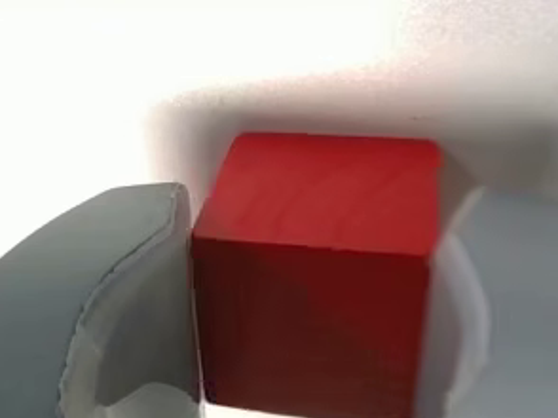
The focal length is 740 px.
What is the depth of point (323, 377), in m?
0.123
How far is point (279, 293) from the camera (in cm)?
11.8
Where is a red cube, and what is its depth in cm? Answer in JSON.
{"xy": [316, 270], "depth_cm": 11.4}
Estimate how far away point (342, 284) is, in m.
0.114
